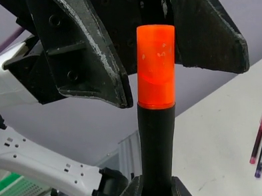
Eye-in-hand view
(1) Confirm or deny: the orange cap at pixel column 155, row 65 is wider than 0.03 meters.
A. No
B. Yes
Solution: A
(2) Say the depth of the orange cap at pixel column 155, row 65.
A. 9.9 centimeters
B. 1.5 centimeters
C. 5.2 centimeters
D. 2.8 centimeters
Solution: A
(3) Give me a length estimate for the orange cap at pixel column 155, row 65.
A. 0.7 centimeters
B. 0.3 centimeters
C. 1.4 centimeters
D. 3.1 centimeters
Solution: D
